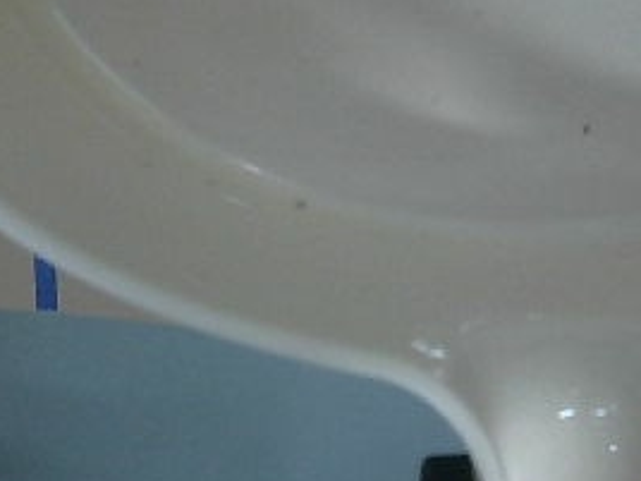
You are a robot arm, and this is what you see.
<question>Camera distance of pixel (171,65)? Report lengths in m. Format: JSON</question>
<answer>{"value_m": 0.194}</answer>
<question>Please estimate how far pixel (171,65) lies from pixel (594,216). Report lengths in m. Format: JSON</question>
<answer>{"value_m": 0.076}</answer>
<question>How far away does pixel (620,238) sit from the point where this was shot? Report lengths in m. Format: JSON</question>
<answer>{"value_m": 0.178}</answer>
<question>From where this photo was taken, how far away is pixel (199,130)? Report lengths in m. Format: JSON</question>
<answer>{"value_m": 0.193}</answer>
